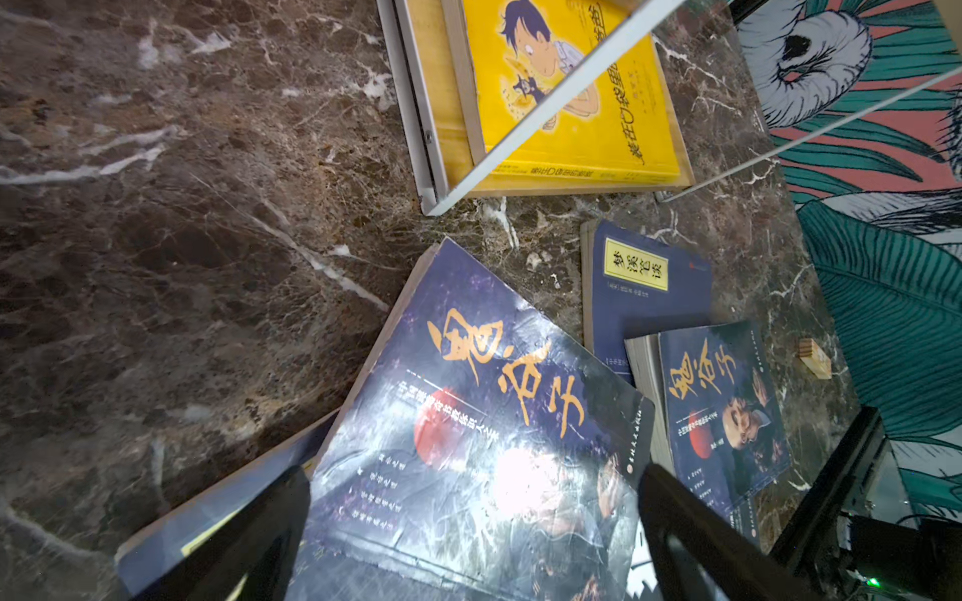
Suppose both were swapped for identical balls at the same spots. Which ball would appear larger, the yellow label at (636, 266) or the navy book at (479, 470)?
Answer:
the navy book
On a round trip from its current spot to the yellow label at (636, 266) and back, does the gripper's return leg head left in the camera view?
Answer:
yes
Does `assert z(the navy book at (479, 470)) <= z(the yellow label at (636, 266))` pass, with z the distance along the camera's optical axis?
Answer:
yes
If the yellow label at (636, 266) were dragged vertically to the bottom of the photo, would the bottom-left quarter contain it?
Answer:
no
